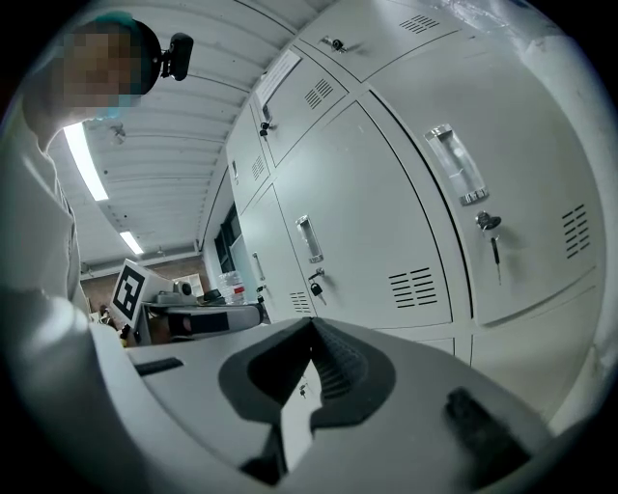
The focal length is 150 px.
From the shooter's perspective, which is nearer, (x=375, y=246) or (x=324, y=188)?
(x=375, y=246)

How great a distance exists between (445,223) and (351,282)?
188 mm

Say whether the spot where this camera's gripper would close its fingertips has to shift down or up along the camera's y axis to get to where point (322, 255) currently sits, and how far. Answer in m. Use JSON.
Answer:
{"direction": "up", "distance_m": 0.032}

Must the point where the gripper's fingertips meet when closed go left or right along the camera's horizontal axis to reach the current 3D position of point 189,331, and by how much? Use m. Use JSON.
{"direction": "left", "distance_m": 0.121}

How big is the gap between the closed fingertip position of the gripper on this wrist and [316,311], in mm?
276

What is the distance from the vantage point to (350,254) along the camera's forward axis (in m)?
0.270

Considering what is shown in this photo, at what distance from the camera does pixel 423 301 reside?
0.189m

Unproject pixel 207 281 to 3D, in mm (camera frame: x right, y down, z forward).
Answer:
(-2989, 1039, 3645)

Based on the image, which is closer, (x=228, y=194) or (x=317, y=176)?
(x=317, y=176)

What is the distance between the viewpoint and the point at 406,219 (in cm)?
19.6

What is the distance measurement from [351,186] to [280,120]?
0.319 meters

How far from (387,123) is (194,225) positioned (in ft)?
13.407

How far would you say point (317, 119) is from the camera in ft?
0.870

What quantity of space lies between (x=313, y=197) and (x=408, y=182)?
188 millimetres

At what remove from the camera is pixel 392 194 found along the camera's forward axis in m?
0.203

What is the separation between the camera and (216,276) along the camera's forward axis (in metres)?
3.272

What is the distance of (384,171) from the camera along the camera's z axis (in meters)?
0.203

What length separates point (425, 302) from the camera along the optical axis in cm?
18.8

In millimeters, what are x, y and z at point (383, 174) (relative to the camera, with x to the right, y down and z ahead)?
(117, -114, 206)

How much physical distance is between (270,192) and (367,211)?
294 millimetres

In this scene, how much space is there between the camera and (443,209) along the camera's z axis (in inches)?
6.20

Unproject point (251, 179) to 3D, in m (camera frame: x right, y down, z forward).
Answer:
(-0.214, -0.238, 0.483)

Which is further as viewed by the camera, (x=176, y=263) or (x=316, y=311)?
(x=176, y=263)

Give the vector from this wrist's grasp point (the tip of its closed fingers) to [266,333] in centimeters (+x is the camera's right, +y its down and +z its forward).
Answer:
(-1.9, -0.1, -3.0)

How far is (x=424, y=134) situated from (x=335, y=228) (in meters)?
0.213

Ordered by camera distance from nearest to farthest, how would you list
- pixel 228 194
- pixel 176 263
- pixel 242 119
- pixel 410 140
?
pixel 410 140 < pixel 242 119 < pixel 228 194 < pixel 176 263

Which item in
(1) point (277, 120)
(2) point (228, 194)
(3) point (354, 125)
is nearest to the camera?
(3) point (354, 125)
